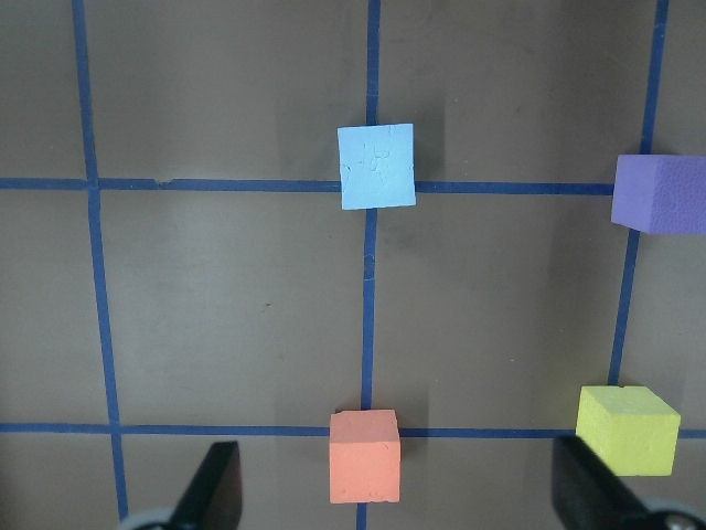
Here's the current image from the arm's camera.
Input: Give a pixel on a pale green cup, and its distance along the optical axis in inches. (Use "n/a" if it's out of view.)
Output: n/a
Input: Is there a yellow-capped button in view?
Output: no
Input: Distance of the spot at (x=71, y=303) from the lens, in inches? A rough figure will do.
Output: Estimated at 19 inches.
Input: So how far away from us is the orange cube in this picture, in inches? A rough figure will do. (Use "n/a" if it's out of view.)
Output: I'd say 17 inches.
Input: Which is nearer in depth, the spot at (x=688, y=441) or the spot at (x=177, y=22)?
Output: Looks like the spot at (x=177, y=22).
